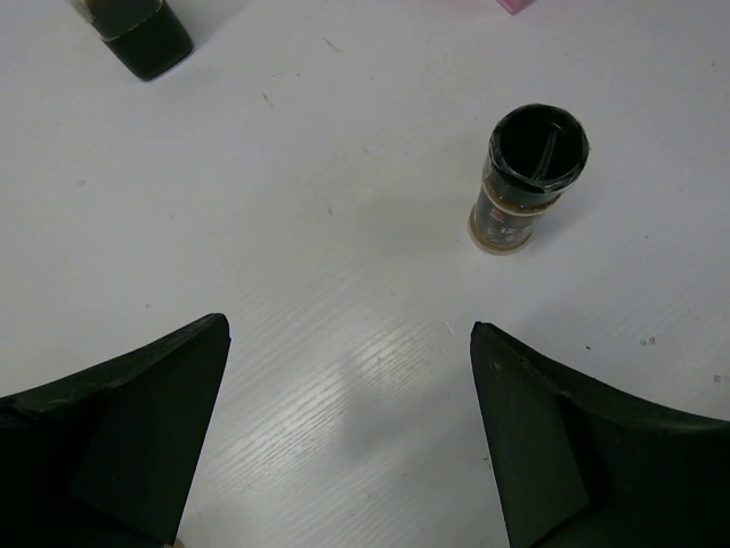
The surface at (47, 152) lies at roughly 34.4 cm from the camera.
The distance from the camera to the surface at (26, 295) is 31.9 cm.
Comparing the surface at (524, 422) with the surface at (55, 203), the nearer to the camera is the surface at (524, 422).
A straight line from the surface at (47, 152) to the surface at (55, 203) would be 4.6 cm long.
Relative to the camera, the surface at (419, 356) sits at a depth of 27.6 cm.
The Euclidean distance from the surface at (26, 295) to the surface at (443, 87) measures 33.3 cm.
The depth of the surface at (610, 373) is 26.0 cm.
